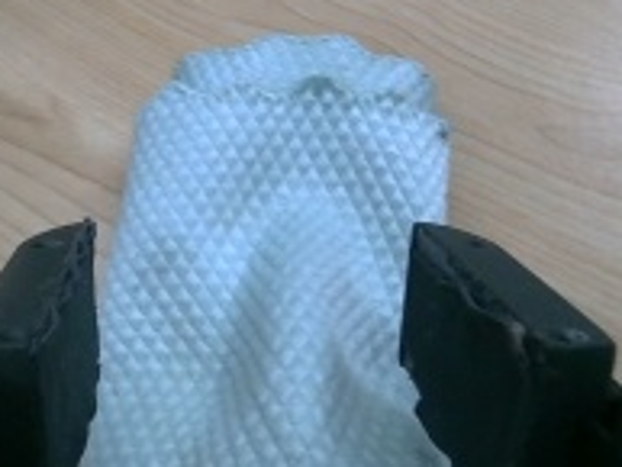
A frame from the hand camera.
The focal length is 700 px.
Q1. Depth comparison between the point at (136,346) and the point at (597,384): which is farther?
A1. The point at (136,346).

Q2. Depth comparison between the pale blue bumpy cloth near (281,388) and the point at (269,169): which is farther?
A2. The point at (269,169).

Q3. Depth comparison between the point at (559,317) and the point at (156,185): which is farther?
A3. The point at (156,185).

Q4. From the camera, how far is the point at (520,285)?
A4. 3.4 in.

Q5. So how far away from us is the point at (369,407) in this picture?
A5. 3.6 in.

